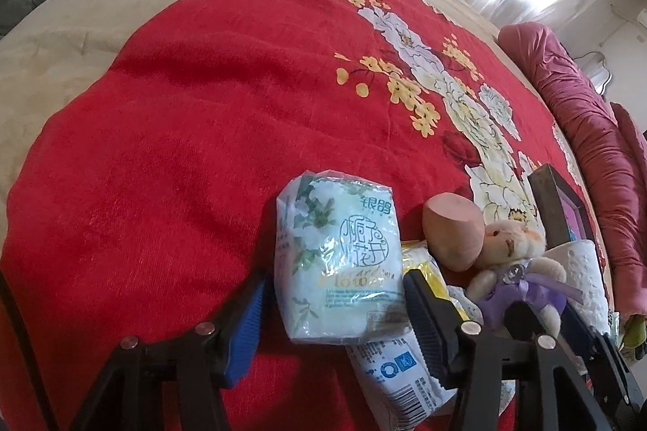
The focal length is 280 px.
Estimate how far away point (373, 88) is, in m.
0.210
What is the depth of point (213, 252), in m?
0.105
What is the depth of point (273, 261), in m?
0.116
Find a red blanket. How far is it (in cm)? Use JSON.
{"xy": [141, 202], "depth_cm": 9.3}
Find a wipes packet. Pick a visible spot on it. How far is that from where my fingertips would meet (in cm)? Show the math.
Where the fingertips would meet: pixel (339, 272), depth ≈ 13.1 cm
Wipes packet: pixel (337, 256), depth ≈ 10.7 cm
Forward = object depth − fingertip depth = 10.7 − 13.1 = -2.4 cm
Right of the fingertips ≈ -0.1 cm
Down from the fingertips ≈ -1.3 cm
Straight-line distance = √(forward² + right² + down²) = √((-2.4)² + (-0.1)² + (-1.3)²) = 2.7 cm
